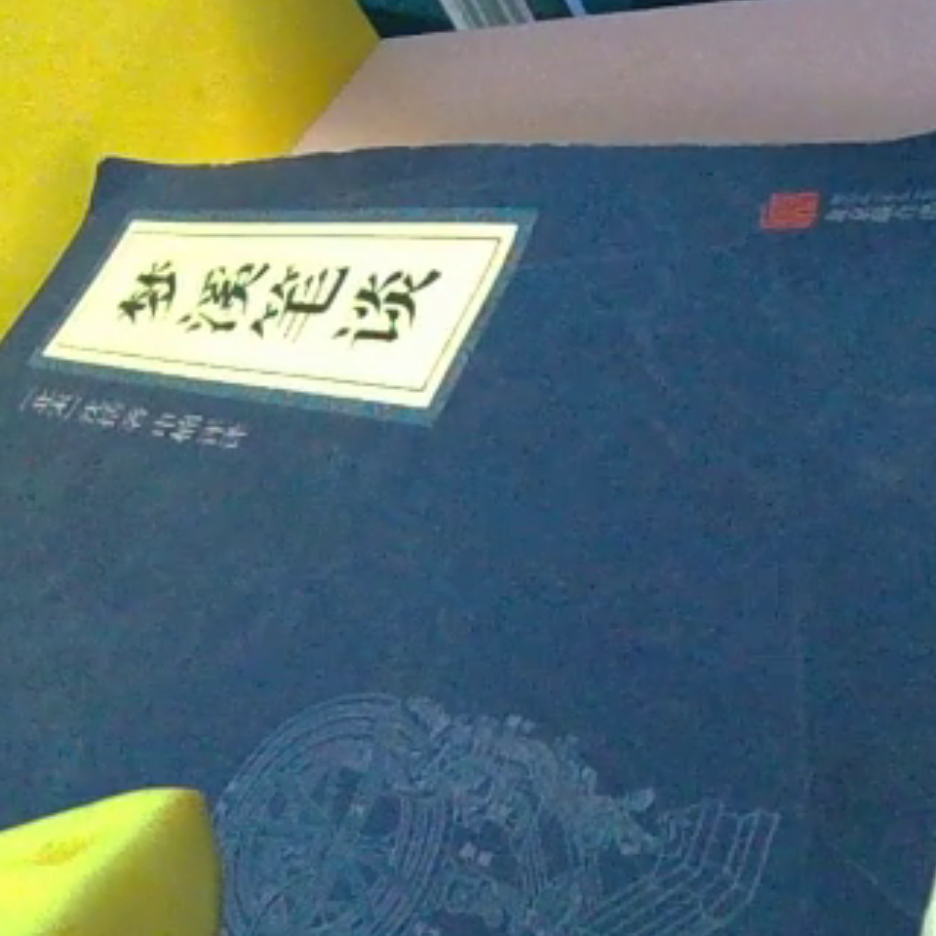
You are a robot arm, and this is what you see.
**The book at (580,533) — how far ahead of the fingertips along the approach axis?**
approx. 38 mm

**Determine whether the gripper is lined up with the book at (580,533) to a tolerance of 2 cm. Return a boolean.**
true

